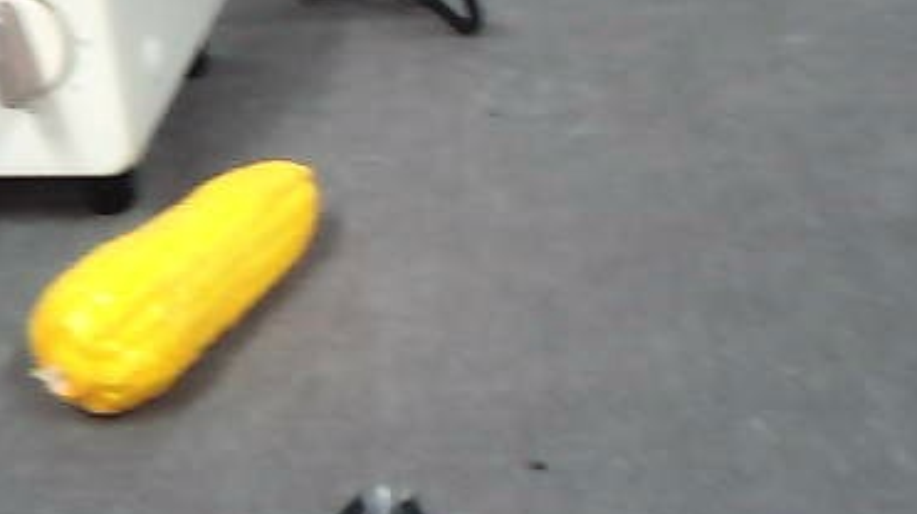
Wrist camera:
Please work out how wide the corn cob is.
[a] 67 millimetres [b] 43 millimetres

b

